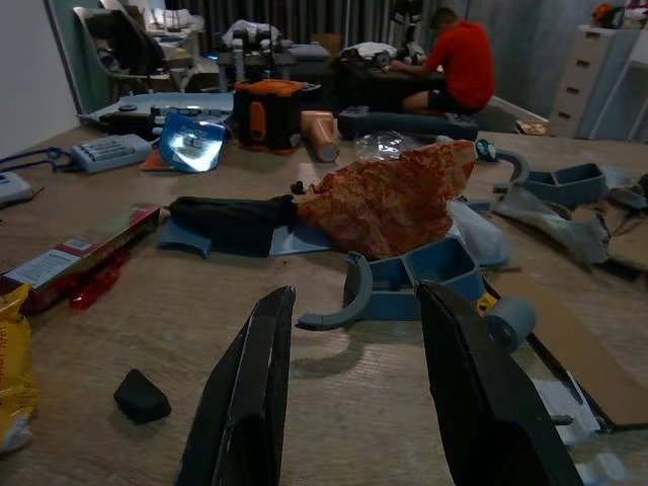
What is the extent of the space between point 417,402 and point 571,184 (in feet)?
1.025

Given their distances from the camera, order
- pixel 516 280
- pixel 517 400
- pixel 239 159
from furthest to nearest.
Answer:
pixel 239 159 > pixel 516 280 > pixel 517 400

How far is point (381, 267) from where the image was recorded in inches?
11.91

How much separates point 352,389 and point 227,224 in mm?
170

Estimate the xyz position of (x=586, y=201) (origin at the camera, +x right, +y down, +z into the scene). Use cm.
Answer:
(27.2, -3.9, 42.8)

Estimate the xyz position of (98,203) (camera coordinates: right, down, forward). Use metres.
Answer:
(-0.225, -0.037, 0.418)

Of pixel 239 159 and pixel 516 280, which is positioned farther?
pixel 239 159

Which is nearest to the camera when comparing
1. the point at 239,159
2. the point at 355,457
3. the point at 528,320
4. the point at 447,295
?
the point at 447,295

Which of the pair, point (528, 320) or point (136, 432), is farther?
point (528, 320)

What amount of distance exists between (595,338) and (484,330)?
24.2 cm

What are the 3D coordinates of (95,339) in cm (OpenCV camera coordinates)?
(-14.3, 6.3, 26.3)

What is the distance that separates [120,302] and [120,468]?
0.125 meters

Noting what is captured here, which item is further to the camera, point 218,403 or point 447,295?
point 447,295

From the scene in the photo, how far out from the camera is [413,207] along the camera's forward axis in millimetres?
327

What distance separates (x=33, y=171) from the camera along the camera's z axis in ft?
1.585

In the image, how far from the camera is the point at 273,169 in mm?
502

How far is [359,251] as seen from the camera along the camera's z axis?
0.337 meters

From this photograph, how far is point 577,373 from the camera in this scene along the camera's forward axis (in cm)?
24.5

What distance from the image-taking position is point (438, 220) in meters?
0.314

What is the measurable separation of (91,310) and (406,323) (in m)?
0.215

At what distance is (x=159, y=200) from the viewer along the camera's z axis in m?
0.424

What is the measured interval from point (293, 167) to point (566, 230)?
300mm

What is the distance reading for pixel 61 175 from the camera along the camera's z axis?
473 mm
